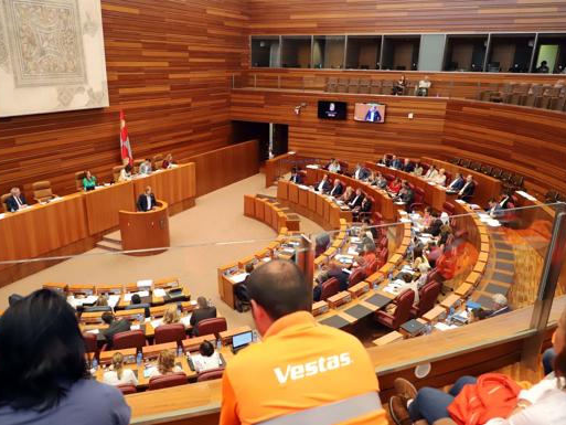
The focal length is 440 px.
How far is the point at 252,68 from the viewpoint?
1630 centimetres

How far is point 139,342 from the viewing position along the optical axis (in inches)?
214

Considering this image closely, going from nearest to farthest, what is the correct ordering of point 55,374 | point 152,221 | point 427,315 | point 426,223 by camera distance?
1. point 55,374
2. point 426,223
3. point 427,315
4. point 152,221

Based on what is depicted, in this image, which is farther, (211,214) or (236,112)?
(236,112)

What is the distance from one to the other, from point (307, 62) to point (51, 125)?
992 cm

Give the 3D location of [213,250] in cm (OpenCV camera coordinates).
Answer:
(-77, 42, 494)

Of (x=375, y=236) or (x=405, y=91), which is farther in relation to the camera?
(x=405, y=91)

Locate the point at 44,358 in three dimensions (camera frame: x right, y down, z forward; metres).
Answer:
(-0.61, 0.38, 1.14)

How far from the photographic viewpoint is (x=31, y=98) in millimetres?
9455

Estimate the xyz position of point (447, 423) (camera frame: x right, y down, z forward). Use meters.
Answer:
(0.66, 0.85, 1.80)

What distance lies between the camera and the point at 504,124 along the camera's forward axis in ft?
35.9

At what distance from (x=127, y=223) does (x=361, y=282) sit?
17.1 ft

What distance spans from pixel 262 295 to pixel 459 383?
1.42m

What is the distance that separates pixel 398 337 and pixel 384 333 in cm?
105

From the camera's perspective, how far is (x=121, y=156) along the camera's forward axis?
11687 mm

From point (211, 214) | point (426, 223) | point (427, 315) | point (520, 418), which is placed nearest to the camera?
point (520, 418)

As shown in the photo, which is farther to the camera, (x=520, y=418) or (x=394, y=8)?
(x=394, y=8)

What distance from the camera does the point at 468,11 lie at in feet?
42.9

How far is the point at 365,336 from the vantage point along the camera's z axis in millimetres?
6170

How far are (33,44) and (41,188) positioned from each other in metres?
3.07

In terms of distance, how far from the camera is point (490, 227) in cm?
544

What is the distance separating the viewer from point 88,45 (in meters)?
10.5

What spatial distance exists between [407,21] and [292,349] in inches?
580
